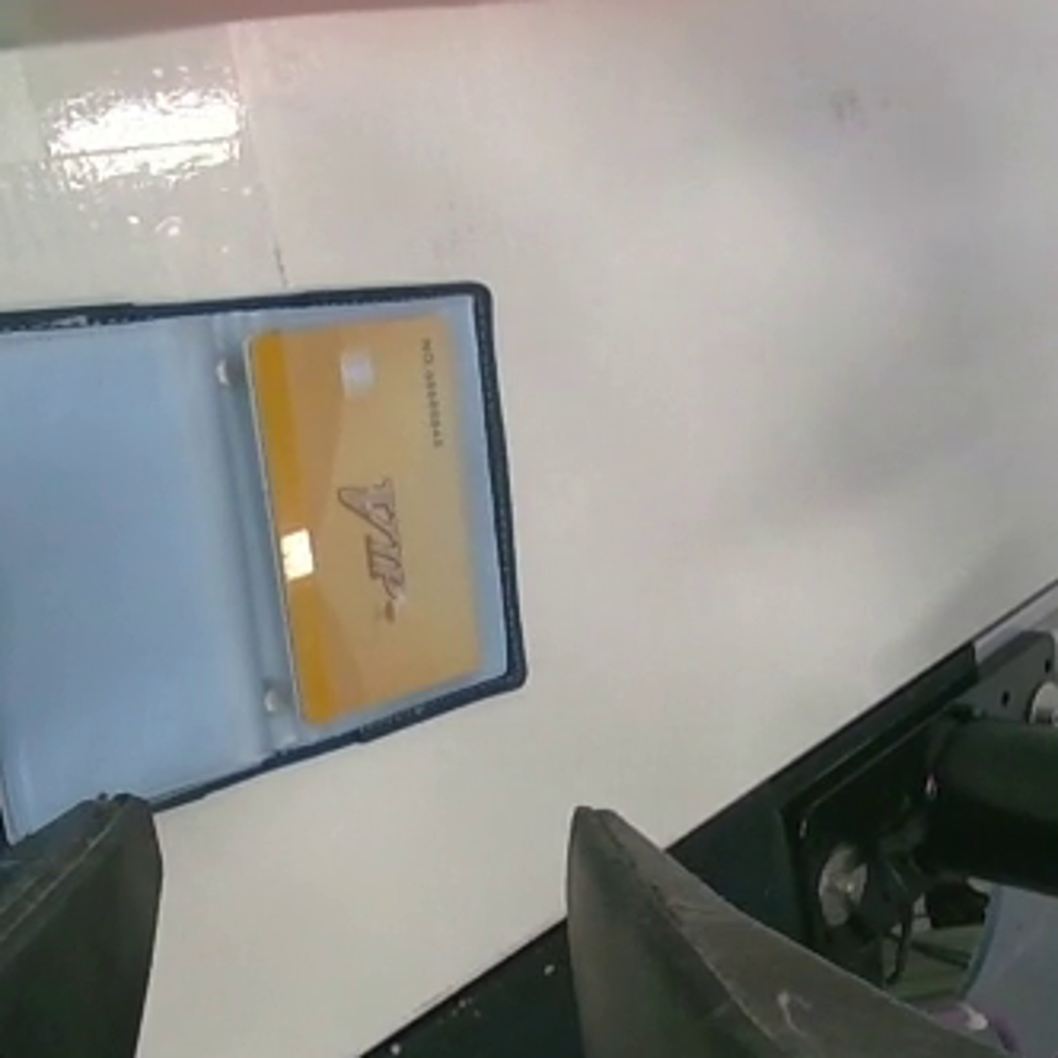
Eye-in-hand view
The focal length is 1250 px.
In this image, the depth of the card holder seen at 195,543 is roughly 26 cm.
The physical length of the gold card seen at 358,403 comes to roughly 9 cm.
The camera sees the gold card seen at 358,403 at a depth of 28 cm.
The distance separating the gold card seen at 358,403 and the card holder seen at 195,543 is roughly 5 cm.
